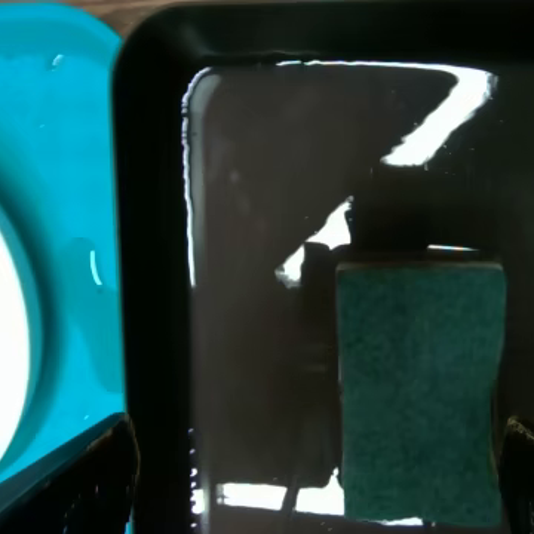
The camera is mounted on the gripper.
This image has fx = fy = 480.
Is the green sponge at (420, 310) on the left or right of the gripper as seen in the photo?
Right.

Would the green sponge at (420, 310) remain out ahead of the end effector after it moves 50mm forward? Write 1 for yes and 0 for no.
1

